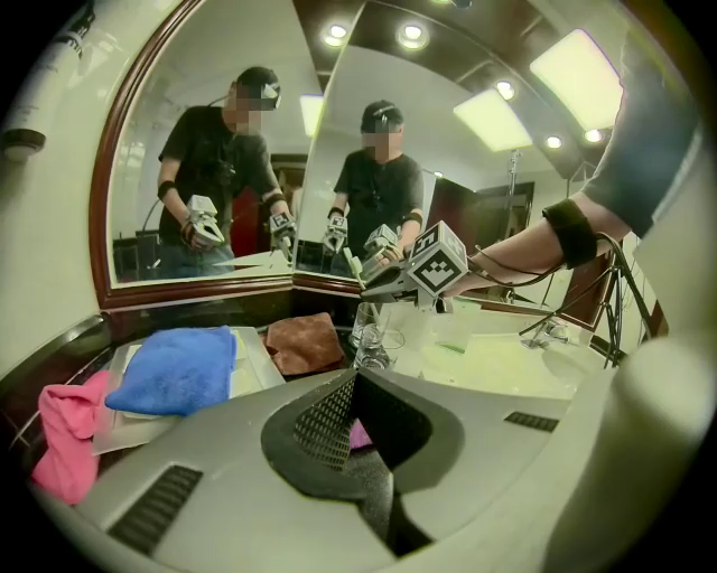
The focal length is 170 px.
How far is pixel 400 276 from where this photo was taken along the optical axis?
295mm

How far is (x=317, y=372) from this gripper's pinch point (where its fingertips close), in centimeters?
21.0

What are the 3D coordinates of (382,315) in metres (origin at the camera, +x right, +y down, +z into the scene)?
(0.071, 0.084, 0.447)

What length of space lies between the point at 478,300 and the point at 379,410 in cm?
57.2

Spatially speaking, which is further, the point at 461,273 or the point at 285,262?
the point at 285,262

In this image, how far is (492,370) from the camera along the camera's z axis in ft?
1.13

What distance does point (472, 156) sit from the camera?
54.06 inches

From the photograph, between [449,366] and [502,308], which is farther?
[502,308]

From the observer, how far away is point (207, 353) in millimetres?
172

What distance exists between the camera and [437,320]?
45.0cm

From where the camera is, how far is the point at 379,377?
8.8 centimetres

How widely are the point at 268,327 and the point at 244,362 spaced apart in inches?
5.71

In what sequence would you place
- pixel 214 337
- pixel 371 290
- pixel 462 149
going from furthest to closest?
1. pixel 462 149
2. pixel 371 290
3. pixel 214 337

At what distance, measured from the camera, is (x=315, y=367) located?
0.27m

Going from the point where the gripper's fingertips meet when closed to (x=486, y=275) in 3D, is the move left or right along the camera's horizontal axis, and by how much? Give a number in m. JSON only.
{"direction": "right", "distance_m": 0.206}

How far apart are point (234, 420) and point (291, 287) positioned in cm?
36.3

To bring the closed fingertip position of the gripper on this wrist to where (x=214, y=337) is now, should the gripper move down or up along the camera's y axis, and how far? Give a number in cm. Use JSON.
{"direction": "down", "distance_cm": 2.7}

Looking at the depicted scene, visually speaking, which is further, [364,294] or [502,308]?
[502,308]

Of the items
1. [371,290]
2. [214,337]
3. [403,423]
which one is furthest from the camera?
[371,290]

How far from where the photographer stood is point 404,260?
31.5 centimetres

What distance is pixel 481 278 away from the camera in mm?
243

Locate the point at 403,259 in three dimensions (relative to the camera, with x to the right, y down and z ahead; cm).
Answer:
(9.4, -4.9, 32.5)

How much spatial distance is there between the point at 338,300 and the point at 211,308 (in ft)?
0.92

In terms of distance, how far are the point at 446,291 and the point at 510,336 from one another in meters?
0.61

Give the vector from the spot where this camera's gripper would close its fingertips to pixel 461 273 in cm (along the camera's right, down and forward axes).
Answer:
(14.3, -6.8, 11.1)

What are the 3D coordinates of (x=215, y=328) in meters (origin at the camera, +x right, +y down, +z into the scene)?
(-0.226, 0.072, 0.222)

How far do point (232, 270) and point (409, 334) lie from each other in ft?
1.39
